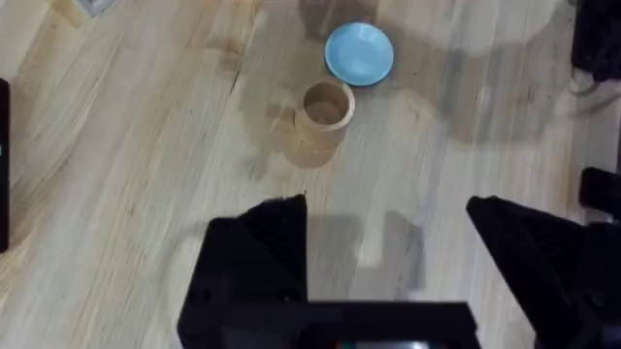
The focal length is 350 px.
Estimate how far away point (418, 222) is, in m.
0.378
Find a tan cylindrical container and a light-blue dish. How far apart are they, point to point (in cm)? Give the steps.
Tan cylindrical container: at (324, 112), depth ≈ 38.5 cm
Light-blue dish: at (359, 45), depth ≈ 41.2 cm
Offset across the image ≈ 9.4 cm
Depth offset = 41.2 − 38.5 = 2.7 cm
Total distance = √(offset across the image² + depth offset²) = √(9.4² + 2.7²) = 9.8 cm
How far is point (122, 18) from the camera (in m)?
0.407
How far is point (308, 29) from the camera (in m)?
0.418
